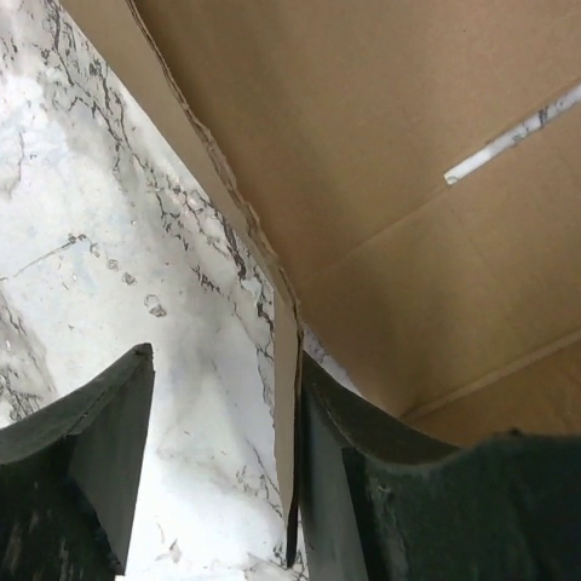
To find the cardboard at pixel [464, 299] in a copy of this photo flipped top-to-bottom, should you look on the left or right? Format: JSON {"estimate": "right"}
In a list sorted by increasing x-coordinate, would an object exactly at the image centre come after or before the cardboard at pixel [464, 299]? Format: JSON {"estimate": "before"}
